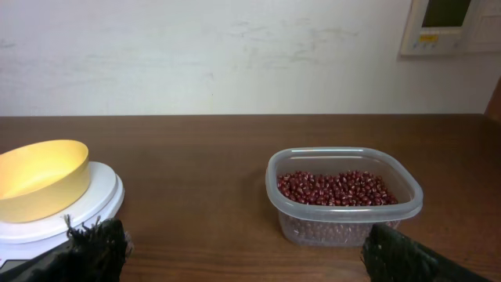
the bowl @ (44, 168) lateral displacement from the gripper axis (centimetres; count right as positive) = -28.1
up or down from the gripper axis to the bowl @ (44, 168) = down
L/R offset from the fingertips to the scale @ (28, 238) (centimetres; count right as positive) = -23.5
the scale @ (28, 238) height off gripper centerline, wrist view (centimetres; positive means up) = -13.5
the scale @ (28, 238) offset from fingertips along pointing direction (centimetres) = 12.7
